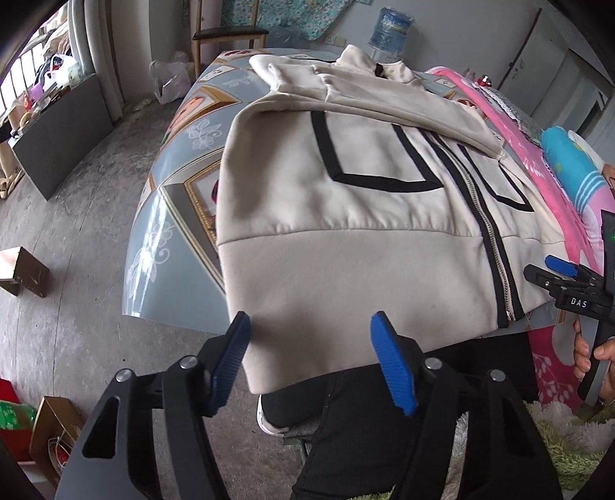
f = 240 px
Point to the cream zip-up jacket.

x=346, y=200

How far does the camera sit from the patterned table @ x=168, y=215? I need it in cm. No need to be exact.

15 centimeters

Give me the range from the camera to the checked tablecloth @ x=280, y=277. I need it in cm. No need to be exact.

not visible

